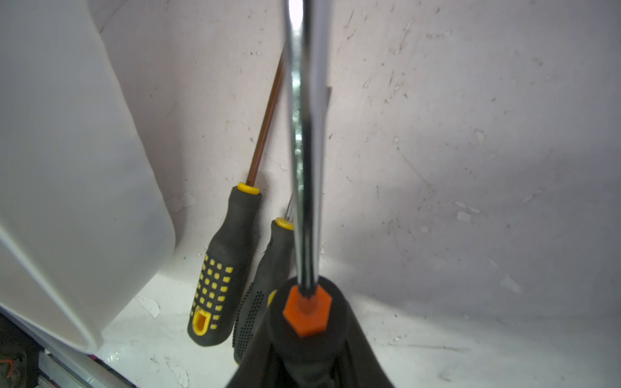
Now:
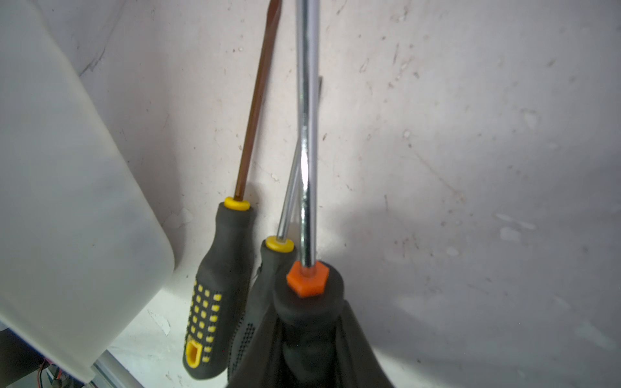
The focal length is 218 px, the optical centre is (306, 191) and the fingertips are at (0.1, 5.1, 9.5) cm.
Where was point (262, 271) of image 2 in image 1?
[272, 245]
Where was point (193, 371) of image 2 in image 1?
[200, 339]
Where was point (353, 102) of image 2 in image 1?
[356, 111]
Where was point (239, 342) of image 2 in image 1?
[248, 307]
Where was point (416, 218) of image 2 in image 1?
[399, 204]
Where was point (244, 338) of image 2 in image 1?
[254, 303]
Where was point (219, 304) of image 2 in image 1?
[230, 276]
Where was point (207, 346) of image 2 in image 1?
[215, 314]
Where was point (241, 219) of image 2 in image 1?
[253, 201]
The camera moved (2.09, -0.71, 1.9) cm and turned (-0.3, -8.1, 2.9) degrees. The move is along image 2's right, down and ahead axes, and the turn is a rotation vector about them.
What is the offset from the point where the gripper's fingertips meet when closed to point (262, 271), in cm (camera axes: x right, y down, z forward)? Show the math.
Same point in image 1: (272, 245)
Lens distortion: small
Without the rotation = (272, 245) rotated by (0.3, 8.1, -2.9) degrees = (306, 244)
Disparity in x = 306 - 262 = 44 px
Pixels from centre = 306 - 306 = 0 px
Depth = (focal length × move right - pixels from centre × move ahead) / disparity = (218 × 2.09 - 0 × 1.9) / 44 = (455.62 - 0) / 44 = 455.62 / 44 = 10.4 cm
Right of the camera ≈ -2.1 cm
Down from the camera ≈ 3.6 cm
From the fingertips = (right, down, depth) - fingertips = (-2.1, 3.6, 10.4) - (0.1, 5.1, 9.5) = (-2.2, -1.5, 0.9) cm
If I closed now, would that point be between the fingertips? maybe
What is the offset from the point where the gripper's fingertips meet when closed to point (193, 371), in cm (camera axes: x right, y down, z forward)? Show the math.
Same point in image 1: (200, 339)
Lens distortion: small
Without the rotation = (200, 339) rotated by (0.3, 8.1, -2.9) degrees = (243, 334)
Disparity in x = 243 - 193 = 50 px
Pixels from centre = 243 - 306 = -63 px
Depth = (focal length × move right - pixels from centre × move ahead) / disparity = (218 × 2.09 - (-63) × 1.9) / 50 = (455.62 - (-119.7)) / 50 = 575.32 / 50 = 11.5 cm
Right of the camera ≈ -6.0 cm
Down from the camera ≈ 8.9 cm
From the fingertips = (right, down, depth) - fingertips = (-6.0, 8.9, 11.5) - (0.1, 5.1, 9.5) = (-6.1, 3.8, 2.0) cm
If I closed now, would that point be between the fingertips? no
